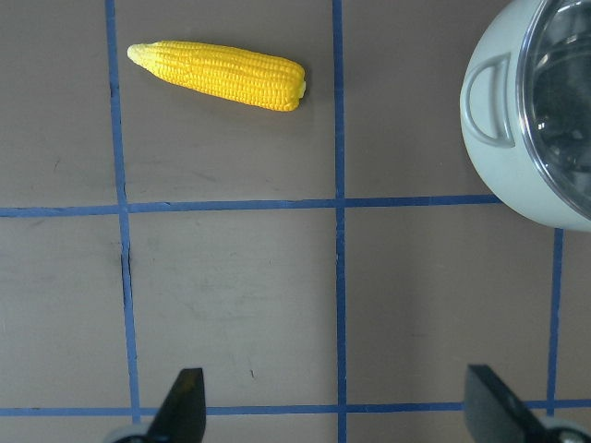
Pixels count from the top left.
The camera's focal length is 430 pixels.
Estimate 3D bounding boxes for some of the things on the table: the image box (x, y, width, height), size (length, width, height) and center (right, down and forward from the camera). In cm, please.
- yellow corn cob: [127, 41, 179, 70], [17.6, 4.9, 4.7], [-7.9, -14.9, 43.1] cm

